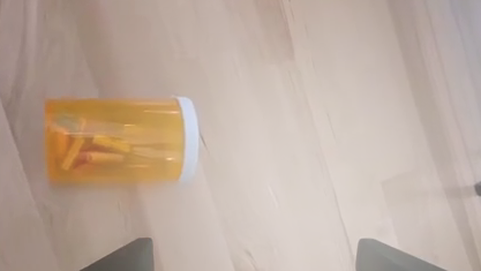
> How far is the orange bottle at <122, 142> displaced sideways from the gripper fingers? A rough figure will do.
Approximately 0.06 meters left.
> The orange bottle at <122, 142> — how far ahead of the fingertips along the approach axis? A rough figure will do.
0.08 meters along the approach axis.
